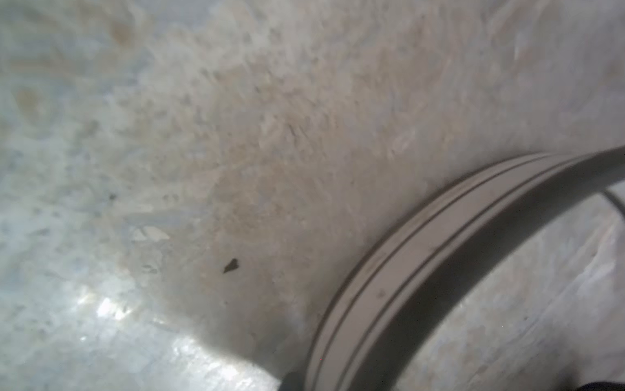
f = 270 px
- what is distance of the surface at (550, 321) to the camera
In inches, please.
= 4.8
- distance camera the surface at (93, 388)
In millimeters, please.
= 77
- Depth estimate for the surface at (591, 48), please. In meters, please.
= 0.091
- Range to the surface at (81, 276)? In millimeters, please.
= 71
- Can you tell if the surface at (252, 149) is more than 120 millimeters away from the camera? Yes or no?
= no
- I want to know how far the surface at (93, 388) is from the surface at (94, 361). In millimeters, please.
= 9
